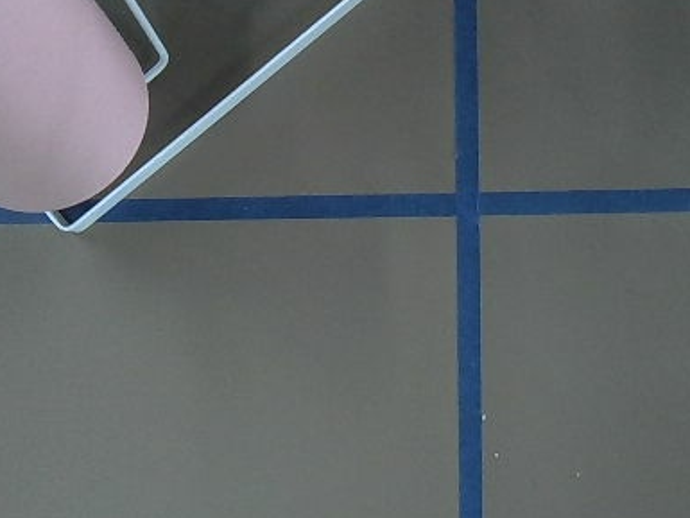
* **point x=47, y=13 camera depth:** 23.4 centimeters
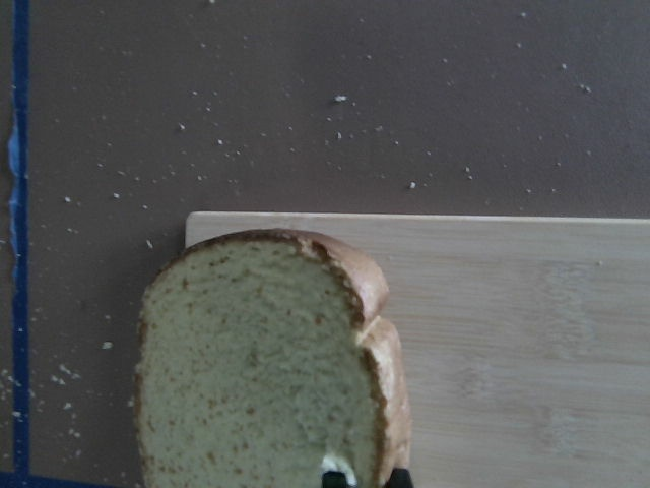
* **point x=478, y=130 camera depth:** 21.1 centimeters
